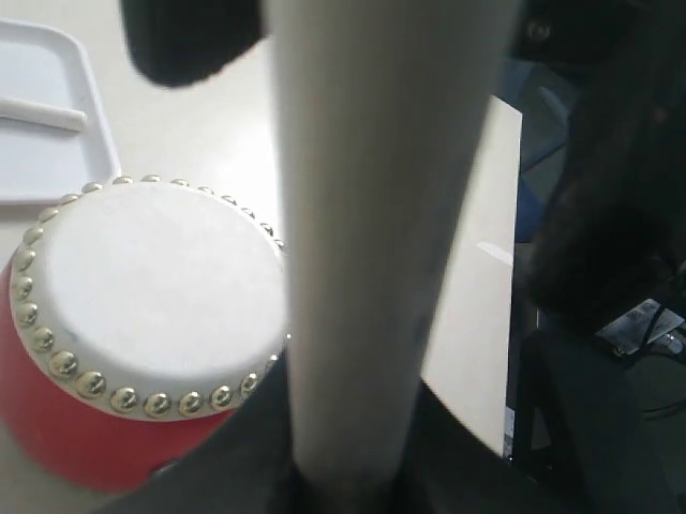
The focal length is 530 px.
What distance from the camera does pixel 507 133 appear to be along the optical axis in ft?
2.46

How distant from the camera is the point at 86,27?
47.8 centimetres

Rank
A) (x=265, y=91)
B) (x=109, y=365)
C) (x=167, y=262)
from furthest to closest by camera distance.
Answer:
(x=265, y=91)
(x=167, y=262)
(x=109, y=365)

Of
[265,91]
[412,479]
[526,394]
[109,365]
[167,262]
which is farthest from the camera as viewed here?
[265,91]

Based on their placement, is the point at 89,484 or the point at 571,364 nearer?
the point at 89,484

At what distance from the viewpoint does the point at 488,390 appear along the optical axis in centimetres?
40.9

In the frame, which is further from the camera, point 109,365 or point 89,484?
point 89,484

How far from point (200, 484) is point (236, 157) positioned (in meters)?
0.41

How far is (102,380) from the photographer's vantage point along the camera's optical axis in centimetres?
18.6

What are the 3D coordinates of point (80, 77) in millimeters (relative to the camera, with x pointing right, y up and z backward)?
(-210, 126, -429)

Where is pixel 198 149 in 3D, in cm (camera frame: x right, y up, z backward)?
(-11.9, 7.0, -44.1)

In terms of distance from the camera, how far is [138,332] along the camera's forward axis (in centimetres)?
19.7

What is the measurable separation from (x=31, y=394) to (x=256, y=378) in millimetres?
82

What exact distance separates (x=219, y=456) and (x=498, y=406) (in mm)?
373

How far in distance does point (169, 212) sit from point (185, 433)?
94mm

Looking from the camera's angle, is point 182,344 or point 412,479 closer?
point 412,479

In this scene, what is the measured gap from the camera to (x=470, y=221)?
55.6 centimetres

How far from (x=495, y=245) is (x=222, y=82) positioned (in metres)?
0.32

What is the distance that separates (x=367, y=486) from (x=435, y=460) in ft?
0.03

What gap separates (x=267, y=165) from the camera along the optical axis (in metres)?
0.47

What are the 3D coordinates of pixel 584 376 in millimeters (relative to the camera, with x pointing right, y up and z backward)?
(198, -117, -433)

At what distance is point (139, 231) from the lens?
0.23 m

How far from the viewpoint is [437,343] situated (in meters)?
0.42
